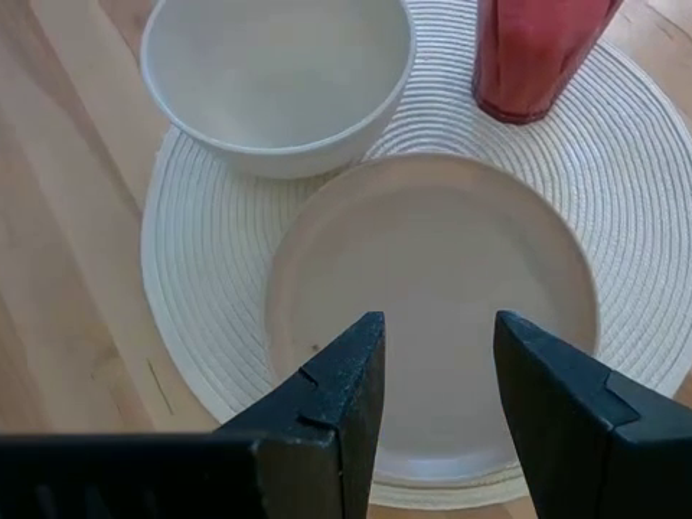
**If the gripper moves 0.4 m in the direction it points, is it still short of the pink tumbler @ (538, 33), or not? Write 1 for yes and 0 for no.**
0

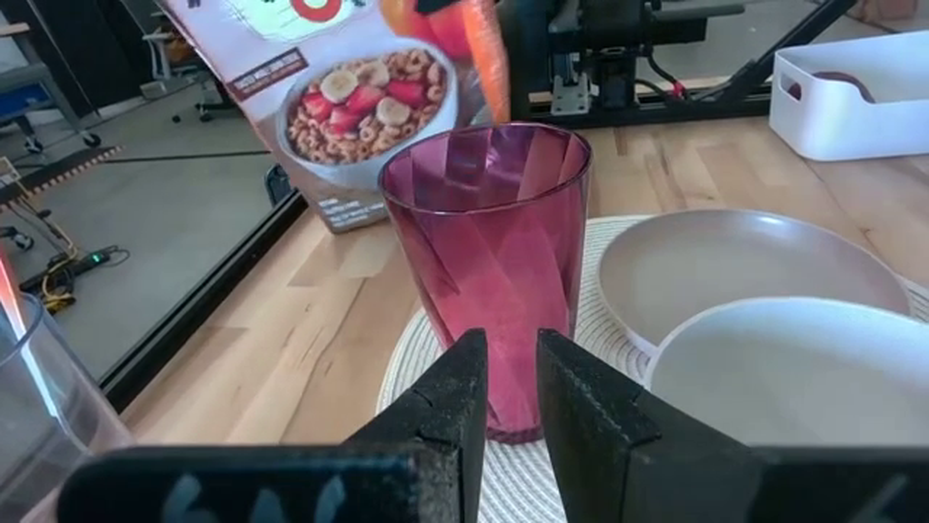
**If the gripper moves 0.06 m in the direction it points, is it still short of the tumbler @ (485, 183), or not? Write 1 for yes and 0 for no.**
1

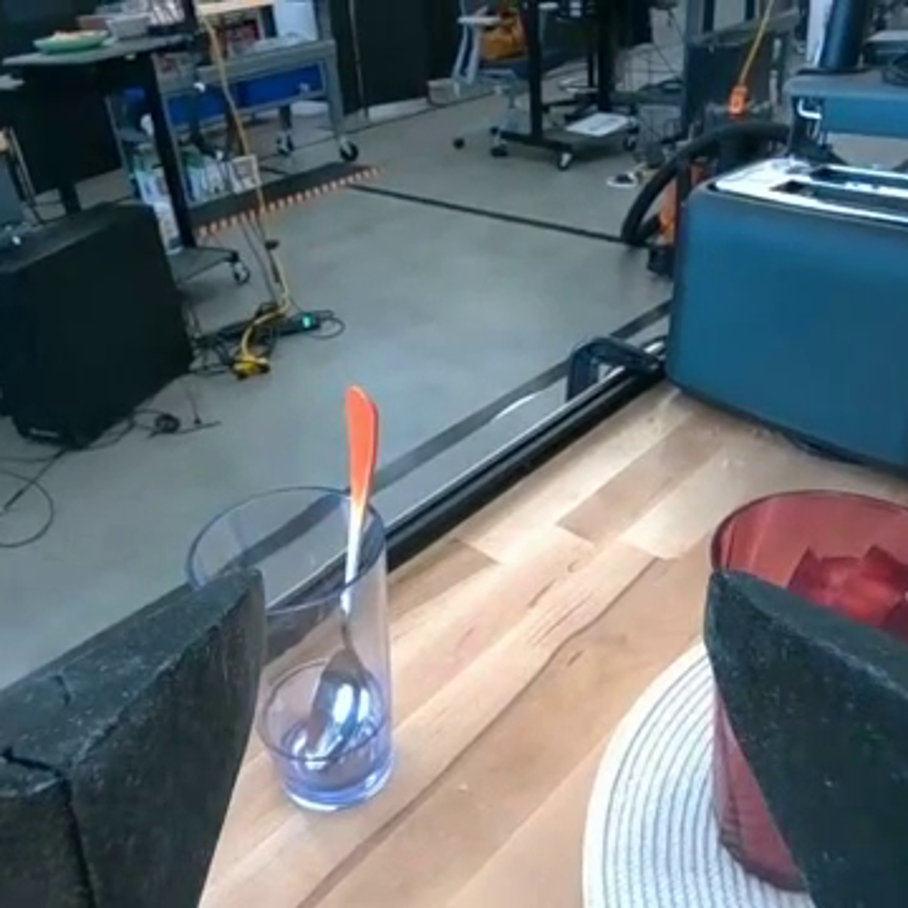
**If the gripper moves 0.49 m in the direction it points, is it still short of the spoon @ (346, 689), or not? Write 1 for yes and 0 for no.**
0

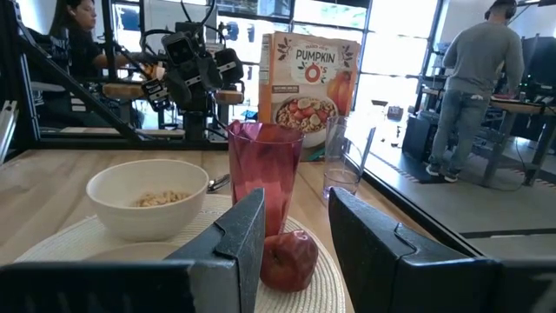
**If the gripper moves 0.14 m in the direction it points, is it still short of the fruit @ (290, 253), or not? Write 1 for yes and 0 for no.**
0

